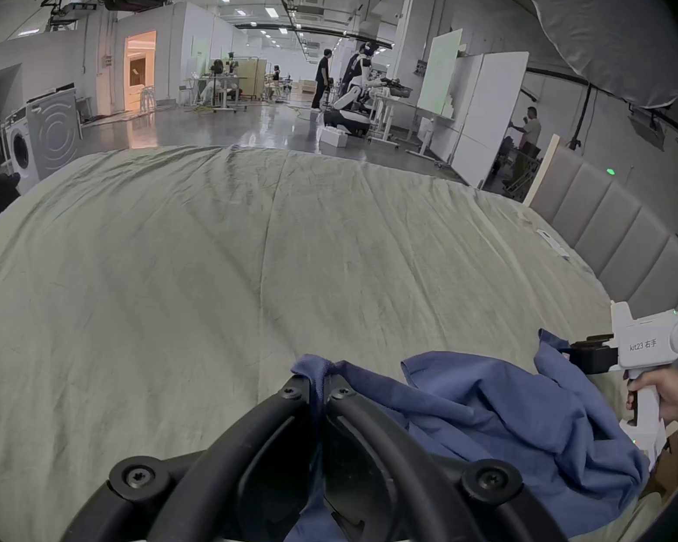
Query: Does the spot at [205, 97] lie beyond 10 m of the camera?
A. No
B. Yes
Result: A
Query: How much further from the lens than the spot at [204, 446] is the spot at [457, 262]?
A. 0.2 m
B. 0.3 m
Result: B
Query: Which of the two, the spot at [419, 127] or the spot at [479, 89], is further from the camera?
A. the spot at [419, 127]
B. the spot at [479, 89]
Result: A
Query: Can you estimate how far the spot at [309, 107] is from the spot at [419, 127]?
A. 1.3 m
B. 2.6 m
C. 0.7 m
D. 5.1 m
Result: B
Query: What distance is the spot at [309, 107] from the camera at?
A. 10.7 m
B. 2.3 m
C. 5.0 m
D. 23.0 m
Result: C
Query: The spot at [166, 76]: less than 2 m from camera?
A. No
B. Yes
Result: A
